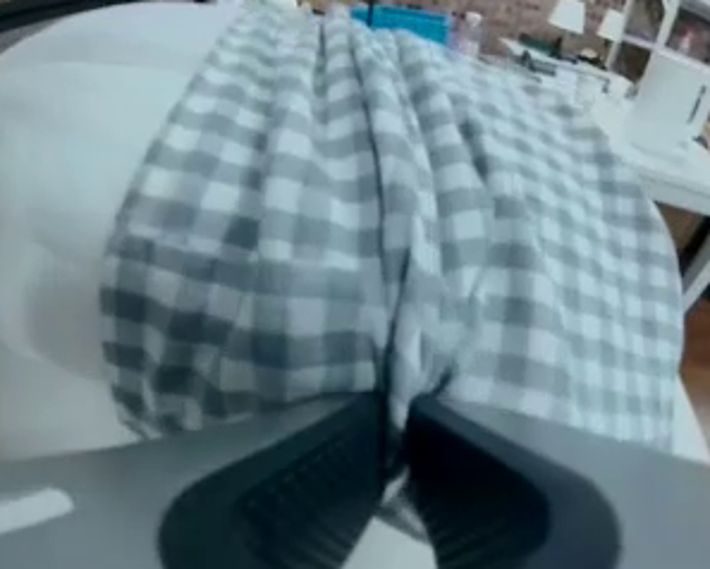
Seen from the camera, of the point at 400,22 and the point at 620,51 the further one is the point at 620,51.
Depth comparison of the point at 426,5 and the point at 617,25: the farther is the point at 426,5.
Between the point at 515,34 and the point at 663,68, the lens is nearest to the point at 663,68.
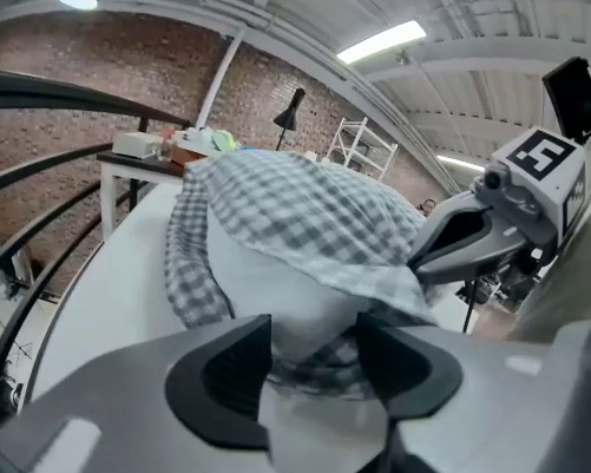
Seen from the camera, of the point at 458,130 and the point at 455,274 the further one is the point at 458,130.
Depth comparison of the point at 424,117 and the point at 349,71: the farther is the point at 424,117.
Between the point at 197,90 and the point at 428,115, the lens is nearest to the point at 197,90.
